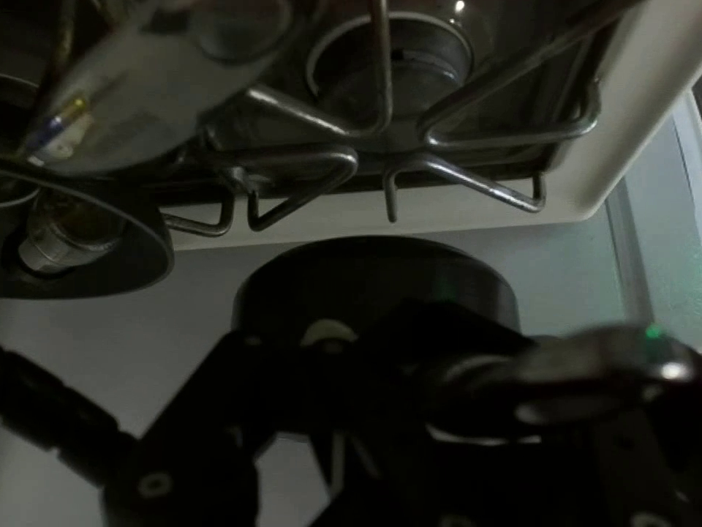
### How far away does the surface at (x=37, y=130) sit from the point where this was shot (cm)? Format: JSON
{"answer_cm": 13.6}

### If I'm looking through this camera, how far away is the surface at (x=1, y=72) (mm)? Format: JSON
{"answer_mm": 261}

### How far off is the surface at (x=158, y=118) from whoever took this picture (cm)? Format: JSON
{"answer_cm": 12.1}

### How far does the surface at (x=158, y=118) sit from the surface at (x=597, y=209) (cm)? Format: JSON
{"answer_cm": 38.2}

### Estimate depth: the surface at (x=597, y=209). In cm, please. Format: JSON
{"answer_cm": 42.3}

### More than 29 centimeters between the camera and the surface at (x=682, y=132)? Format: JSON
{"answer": true}

